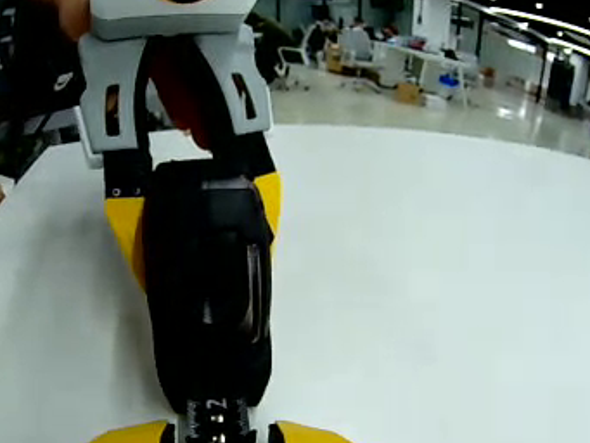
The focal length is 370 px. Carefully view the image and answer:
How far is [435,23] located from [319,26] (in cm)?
178.0

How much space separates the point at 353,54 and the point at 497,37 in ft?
7.906

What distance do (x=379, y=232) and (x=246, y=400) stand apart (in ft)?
0.600

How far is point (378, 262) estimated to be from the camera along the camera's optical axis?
248 millimetres

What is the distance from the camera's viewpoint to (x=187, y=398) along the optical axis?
12.6cm

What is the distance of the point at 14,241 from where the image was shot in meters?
0.228

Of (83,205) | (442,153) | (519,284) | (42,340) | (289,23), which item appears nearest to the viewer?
(42,340)

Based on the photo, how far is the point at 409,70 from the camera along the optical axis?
169.62 inches

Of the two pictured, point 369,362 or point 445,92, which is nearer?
point 369,362

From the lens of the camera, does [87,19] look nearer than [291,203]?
Yes

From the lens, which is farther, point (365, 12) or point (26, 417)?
point (365, 12)

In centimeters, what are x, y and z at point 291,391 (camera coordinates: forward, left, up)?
(15.6, -0.1, -7.8)

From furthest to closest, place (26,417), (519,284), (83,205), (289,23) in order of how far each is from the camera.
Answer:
(289,23) > (83,205) > (519,284) > (26,417)

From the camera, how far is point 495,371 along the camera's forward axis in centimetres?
17.1

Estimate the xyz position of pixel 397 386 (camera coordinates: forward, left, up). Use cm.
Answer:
(16.2, -5.3, -7.8)

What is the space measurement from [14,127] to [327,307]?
3.707 ft

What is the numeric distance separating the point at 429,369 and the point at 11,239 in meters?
0.309

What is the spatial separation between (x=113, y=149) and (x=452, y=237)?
0.843 feet

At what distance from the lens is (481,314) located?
0.210 metres

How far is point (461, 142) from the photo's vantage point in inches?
21.27

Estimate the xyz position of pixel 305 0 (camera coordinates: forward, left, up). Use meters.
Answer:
(5.037, -0.318, 3.449)

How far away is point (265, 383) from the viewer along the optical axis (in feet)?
0.448

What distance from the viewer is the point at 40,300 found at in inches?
7.11
